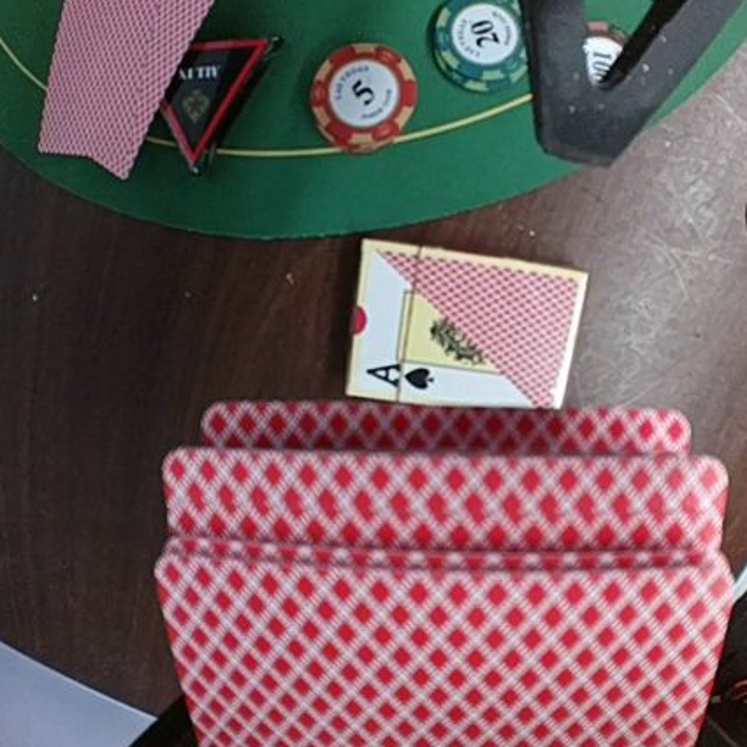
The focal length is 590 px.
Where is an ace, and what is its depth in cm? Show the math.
Pixel: (464, 327)
Endpoints: (353, 317), (573, 347)
Apparent size = sqrt((573 - 353)**2 + (347 - 317)**2) = 222 px
True size ~ 9.0 cm
Depth = focal length * true size / apparent size = 590 * 9.0 / 222 = 23.9 cm
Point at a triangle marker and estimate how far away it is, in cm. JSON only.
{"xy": [213, 97], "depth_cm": 21.3}
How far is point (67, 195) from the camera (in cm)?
23.8
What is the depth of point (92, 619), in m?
0.320
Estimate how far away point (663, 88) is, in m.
0.096
